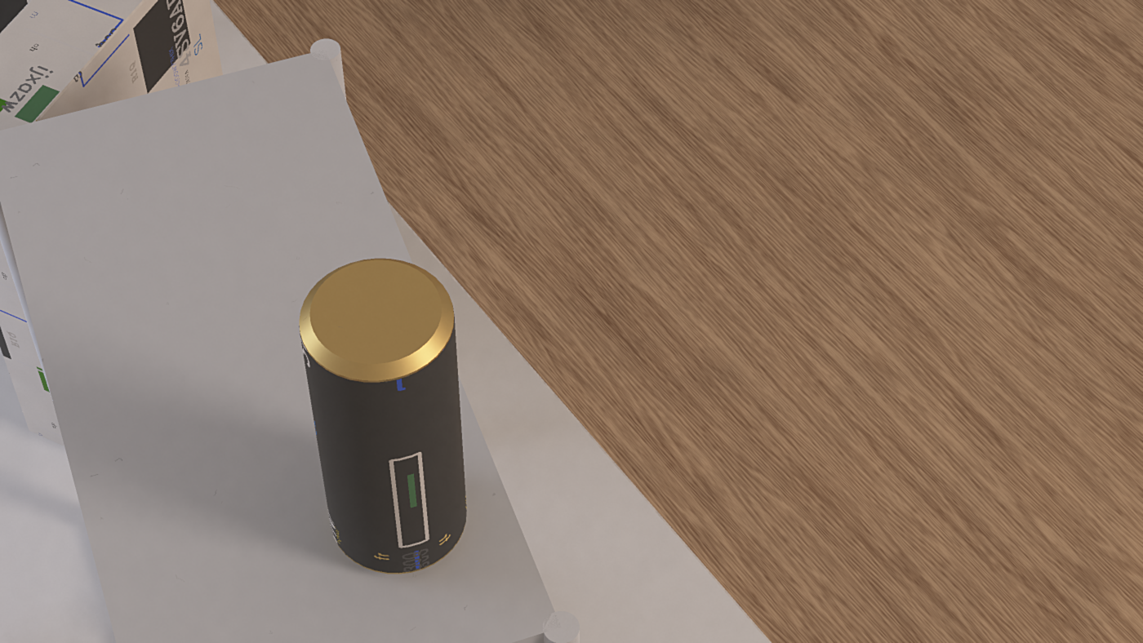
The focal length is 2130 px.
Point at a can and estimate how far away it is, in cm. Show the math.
Location: (386, 412)
Edges: (314, 426), (460, 405)
Span in pixels = √((460 - 314)² + (426 - 405)²) = 148 px
Real span ≈ 5.2 cm
Distance from the camera = focal length × real span / span in pixels = 2130 × 5.2 / 148 = 74.8 cm
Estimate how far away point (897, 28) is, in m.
2.342
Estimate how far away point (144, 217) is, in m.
0.925
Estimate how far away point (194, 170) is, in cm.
94.2
